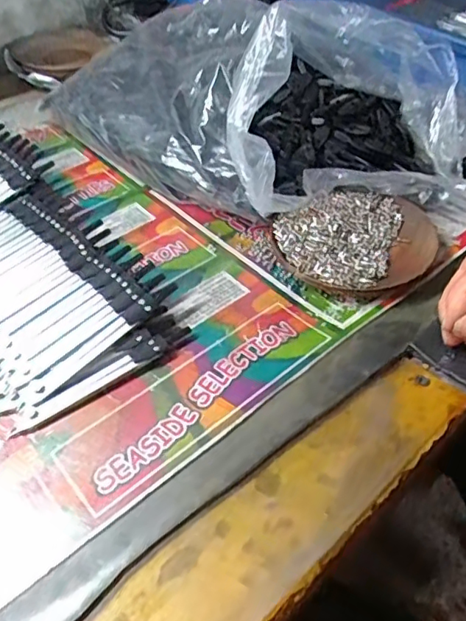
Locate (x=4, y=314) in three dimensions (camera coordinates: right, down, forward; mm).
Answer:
(-147, 2, 363)

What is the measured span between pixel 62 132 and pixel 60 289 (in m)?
0.245

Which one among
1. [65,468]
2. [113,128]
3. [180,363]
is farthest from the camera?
[113,128]

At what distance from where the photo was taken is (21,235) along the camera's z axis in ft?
1.347

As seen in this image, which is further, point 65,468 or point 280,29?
point 280,29

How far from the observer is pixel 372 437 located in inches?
11.83

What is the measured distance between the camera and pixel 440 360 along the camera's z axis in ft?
1.067

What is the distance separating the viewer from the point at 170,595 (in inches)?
9.89

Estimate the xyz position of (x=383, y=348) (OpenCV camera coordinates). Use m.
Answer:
(0.092, 0.023, 0.341)

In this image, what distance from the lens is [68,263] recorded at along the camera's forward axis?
385 mm

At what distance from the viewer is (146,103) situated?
0.460 m

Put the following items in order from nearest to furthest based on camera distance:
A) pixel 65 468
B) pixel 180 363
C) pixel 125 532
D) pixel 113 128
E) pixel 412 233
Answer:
1. pixel 125 532
2. pixel 65 468
3. pixel 180 363
4. pixel 412 233
5. pixel 113 128

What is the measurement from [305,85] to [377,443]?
1.099ft

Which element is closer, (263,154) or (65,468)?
(65,468)

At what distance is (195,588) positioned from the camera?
0.829ft

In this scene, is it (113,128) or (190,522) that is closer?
(190,522)

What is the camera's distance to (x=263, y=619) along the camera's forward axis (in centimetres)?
24.5

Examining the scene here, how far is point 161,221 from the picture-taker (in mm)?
443

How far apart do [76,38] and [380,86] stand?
0.395 metres

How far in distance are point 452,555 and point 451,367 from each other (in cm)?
70.8

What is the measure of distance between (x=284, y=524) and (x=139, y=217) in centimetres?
26.8

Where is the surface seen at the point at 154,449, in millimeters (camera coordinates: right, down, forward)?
(-42, 74, 301)

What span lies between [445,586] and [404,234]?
27.03 inches
